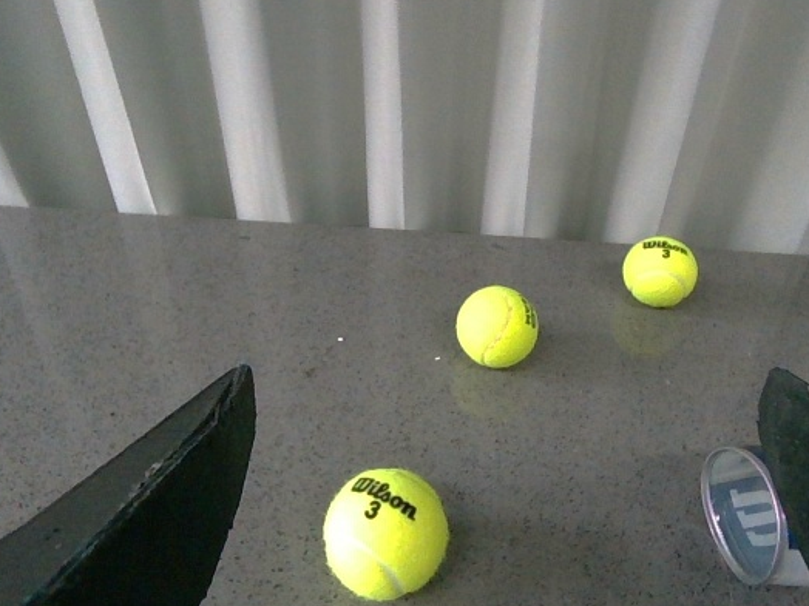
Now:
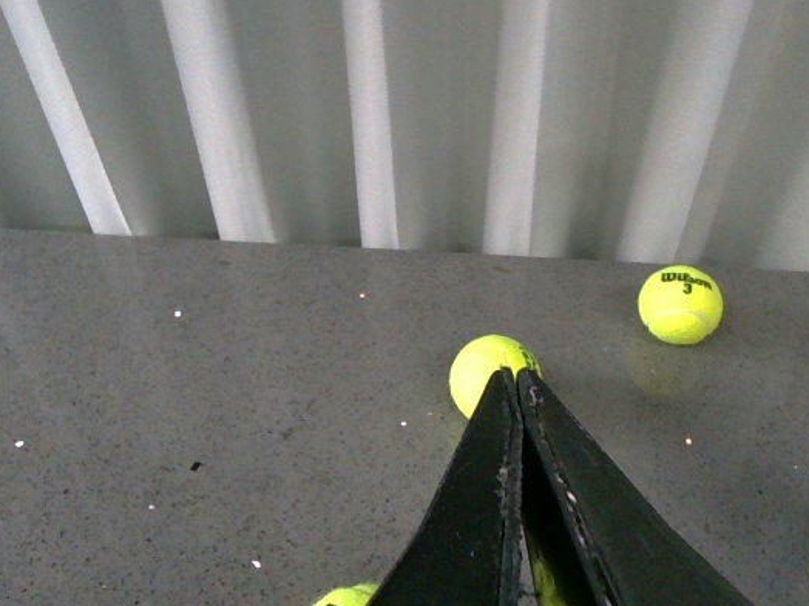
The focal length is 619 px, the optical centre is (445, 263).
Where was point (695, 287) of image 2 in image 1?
[673, 253]
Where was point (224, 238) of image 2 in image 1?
[243, 217]
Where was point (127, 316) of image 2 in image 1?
[157, 279]
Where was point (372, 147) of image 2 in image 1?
[384, 132]
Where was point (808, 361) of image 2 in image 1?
[774, 323]
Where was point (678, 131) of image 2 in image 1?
[656, 121]
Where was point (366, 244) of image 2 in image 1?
[374, 224]
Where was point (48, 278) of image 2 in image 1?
[81, 248]
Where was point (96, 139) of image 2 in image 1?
[132, 121]
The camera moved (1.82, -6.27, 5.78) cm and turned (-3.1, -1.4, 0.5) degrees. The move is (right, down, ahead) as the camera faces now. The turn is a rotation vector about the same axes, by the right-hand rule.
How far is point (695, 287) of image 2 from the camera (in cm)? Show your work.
In image 1: (673, 253)
Lens distortion: small
With the camera's turn undone = (673, 253) rotated by (3.1, 1.4, -0.5) degrees = (691, 217)
Parallax in y = 217 - 287 = -70 px
Pixels from centre = 217 - 263 = -46 px
Depth = (focal length * move down - pixels from centre * move ahead) / parallax = (619 * (-6.27) - (-46) * 5.78) / (-70) = (-3881.13 - (-265.88)) / (-70) = -3615.25 / (-70) = 51.6 cm
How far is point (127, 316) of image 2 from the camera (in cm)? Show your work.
In image 1: (157, 279)
Lens distortion: small
With the camera's turn undone = (157, 279) rotated by (3.1, 1.4, -0.5) degrees = (175, 248)
Parallax in y = 248 - 316 = -68 px
Pixels from centre = 248 - 263 = -15 px
Depth = (focal length * move down - pixels from centre * move ahead) / parallax = (619 * (-6.27) - (-15) * 5.78) / (-68) = (-3881.13 - (-86.7)) / (-68) = -3794.43 / (-68) = 55.8 cm
